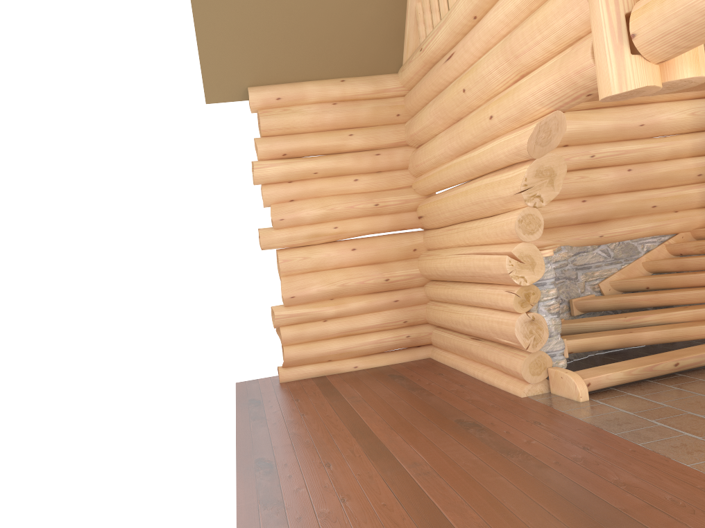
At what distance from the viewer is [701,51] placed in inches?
169

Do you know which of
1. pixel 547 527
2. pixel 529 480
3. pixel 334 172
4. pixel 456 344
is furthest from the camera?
pixel 334 172

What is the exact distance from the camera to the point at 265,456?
5.69m

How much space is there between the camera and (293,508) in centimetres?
440

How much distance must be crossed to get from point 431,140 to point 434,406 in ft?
12.2

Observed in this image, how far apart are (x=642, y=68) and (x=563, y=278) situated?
13.4ft

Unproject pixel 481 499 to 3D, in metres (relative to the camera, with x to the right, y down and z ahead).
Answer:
(0.86, 1.58, 4.11)

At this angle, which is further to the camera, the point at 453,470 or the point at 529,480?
the point at 453,470

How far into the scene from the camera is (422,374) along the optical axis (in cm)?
833

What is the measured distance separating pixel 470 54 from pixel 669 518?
509 centimetres

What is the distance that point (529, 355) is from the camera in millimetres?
6481

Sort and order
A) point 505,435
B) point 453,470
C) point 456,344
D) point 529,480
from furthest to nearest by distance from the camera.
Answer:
1. point 456,344
2. point 505,435
3. point 453,470
4. point 529,480

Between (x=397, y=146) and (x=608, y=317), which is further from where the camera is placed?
(x=397, y=146)

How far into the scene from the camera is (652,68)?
4188 mm

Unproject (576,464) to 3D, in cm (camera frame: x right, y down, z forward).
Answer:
(163, 146, 449)

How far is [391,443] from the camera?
5550mm

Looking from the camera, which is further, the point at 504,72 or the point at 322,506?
the point at 504,72

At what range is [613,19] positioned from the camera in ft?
13.8

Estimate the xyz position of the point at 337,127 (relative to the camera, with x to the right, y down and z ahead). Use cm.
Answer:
(-22, -206, 924)

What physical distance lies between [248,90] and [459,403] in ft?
17.9

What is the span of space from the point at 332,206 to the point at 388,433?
4158 mm

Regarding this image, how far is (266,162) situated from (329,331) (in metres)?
2.66

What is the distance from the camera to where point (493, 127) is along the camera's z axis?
6409mm
